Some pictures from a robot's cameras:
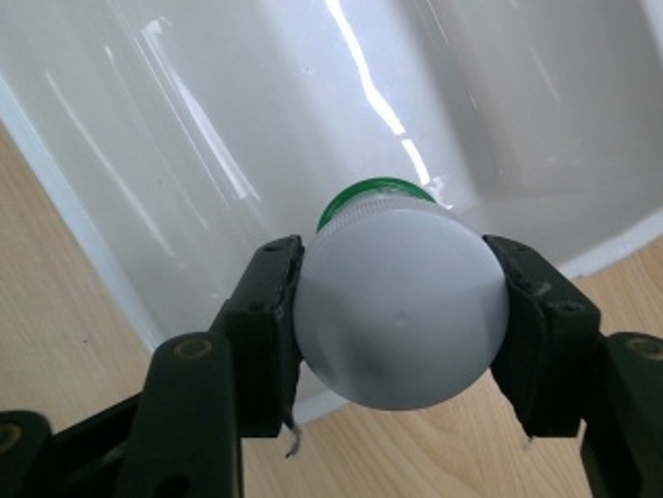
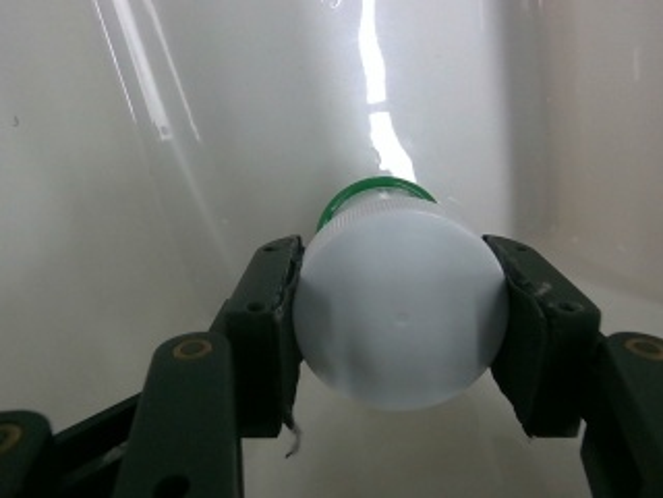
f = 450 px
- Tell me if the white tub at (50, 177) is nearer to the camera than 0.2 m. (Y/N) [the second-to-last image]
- Y
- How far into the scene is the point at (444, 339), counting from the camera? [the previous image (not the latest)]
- about 0.083 m
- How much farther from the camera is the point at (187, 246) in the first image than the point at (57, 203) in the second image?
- 0.094 m
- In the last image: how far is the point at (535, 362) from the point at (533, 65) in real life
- about 0.134 m
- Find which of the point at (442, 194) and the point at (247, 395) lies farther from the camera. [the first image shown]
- the point at (442, 194)
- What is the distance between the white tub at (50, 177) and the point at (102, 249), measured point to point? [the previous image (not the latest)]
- about 0.022 m
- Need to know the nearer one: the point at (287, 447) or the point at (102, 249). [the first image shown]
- the point at (102, 249)
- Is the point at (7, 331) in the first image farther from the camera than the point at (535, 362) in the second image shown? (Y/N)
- Y
